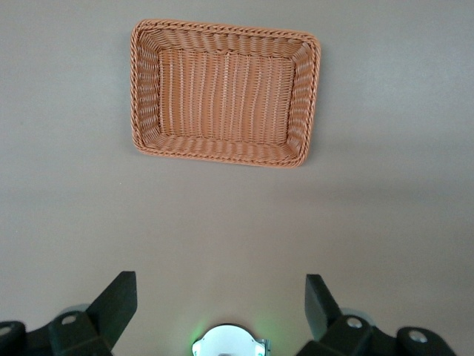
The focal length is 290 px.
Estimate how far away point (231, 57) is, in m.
0.568
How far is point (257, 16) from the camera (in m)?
0.551
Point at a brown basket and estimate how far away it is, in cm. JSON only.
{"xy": [224, 93], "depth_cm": 58.7}
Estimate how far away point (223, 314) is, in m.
0.720
